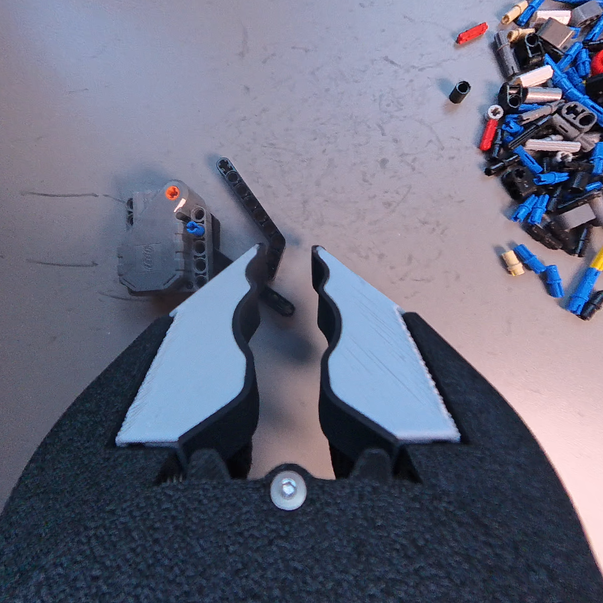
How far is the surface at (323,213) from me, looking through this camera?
165 mm
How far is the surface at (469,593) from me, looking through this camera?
45 mm
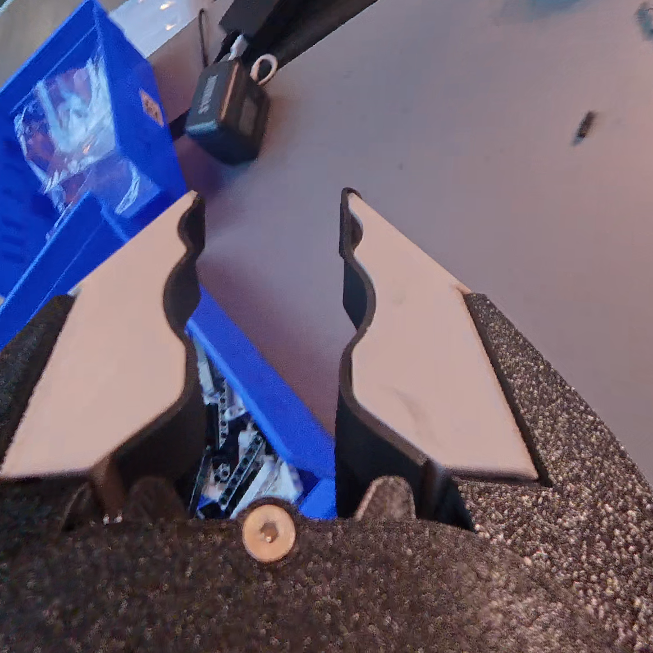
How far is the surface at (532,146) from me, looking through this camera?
291 mm
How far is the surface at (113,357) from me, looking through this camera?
78 mm
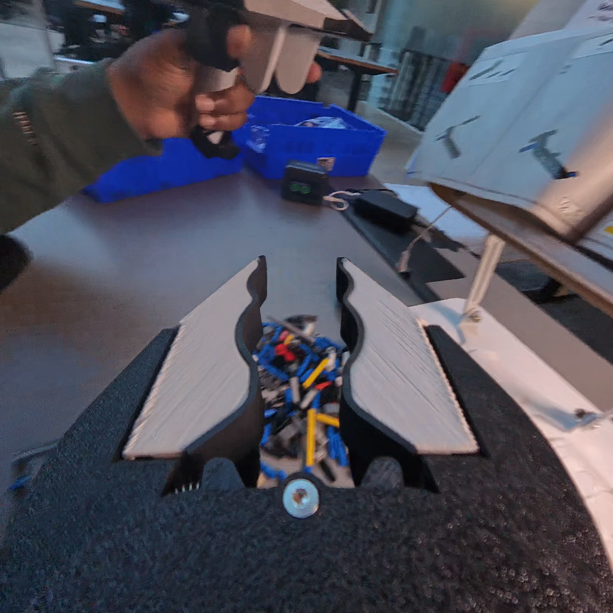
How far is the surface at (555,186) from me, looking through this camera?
192 mm
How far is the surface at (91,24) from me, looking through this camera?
2274 mm
